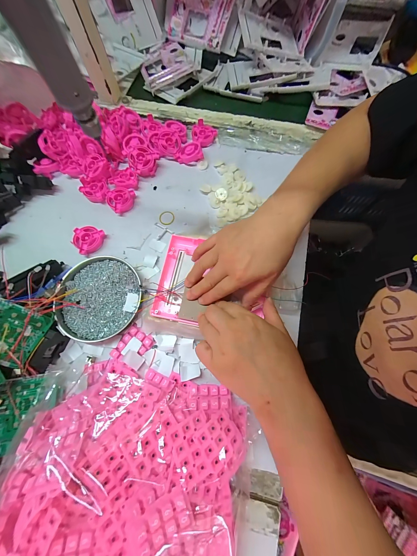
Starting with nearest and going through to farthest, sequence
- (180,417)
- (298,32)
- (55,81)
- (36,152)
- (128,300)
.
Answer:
(55,81), (180,417), (128,300), (36,152), (298,32)

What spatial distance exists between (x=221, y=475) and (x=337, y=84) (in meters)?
0.740

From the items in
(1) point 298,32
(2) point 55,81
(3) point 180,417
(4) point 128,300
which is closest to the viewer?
(2) point 55,81

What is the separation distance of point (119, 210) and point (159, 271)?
14.7cm

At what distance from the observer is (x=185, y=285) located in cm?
31.1

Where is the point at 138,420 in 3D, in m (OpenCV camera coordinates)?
(-0.082, 0.168, 0.243)

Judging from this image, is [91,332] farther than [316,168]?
Yes

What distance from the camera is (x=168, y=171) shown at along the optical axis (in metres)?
0.436

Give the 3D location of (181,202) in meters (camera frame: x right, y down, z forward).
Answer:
(-0.054, -0.150, 0.406)

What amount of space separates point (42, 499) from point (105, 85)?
666mm

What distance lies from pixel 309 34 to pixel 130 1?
1.366 feet

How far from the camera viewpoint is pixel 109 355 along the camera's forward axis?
318 millimetres

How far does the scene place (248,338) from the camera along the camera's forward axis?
0.206m

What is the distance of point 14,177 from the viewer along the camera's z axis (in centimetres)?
39.1

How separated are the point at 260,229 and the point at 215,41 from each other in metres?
0.564

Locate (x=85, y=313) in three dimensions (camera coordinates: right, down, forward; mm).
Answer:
(-194, 57, 325)

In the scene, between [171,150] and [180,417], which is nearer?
[180,417]

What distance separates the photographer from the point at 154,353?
0.316 metres

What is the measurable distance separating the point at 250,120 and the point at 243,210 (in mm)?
226

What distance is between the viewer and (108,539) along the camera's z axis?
201mm

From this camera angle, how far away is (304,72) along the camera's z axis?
466mm

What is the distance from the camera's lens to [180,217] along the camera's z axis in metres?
0.399

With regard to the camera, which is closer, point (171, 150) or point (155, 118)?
point (171, 150)
